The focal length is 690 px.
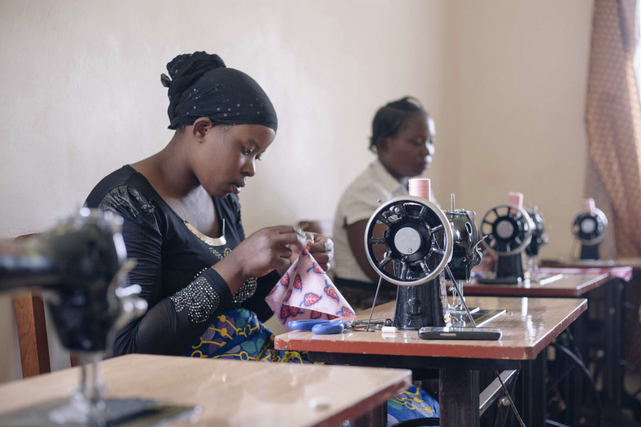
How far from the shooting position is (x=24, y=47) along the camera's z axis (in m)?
1.82

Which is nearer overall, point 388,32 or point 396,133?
point 396,133

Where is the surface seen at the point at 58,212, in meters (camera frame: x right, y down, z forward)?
(-0.74, 0.00, 1.93)

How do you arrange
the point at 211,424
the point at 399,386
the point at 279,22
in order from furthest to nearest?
the point at 279,22, the point at 399,386, the point at 211,424

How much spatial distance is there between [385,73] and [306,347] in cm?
314

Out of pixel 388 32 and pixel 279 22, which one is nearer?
pixel 279 22

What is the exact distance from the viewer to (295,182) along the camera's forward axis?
10.9 feet

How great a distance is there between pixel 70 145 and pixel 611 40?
4125mm

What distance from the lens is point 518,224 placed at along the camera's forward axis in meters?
2.62

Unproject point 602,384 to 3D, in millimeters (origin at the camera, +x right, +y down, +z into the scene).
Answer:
(1441, 877, 3510)

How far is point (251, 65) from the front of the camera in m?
2.93

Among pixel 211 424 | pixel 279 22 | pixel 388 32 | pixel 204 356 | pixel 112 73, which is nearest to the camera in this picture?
pixel 211 424

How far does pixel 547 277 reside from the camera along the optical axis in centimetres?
301

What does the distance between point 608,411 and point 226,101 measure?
9.05 ft

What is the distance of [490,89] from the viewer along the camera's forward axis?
17.7ft

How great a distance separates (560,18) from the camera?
5113 mm

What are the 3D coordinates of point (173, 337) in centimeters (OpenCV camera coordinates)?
(-35, 29, 162)

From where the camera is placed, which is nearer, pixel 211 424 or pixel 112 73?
pixel 211 424

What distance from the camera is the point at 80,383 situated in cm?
81

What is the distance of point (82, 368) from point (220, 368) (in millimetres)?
288

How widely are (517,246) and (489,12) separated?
3.27 m

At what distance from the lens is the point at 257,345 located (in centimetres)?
186

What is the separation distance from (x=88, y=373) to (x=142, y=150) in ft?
4.59
